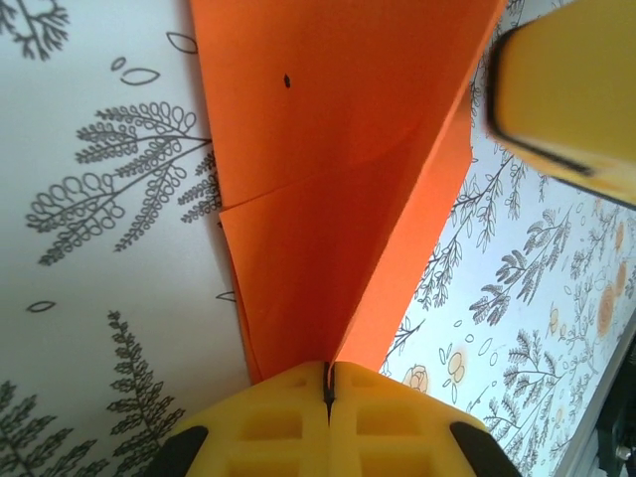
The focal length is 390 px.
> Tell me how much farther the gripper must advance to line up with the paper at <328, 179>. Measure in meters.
0.018 m.
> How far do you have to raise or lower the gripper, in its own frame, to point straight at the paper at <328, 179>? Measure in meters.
0.045 m up.
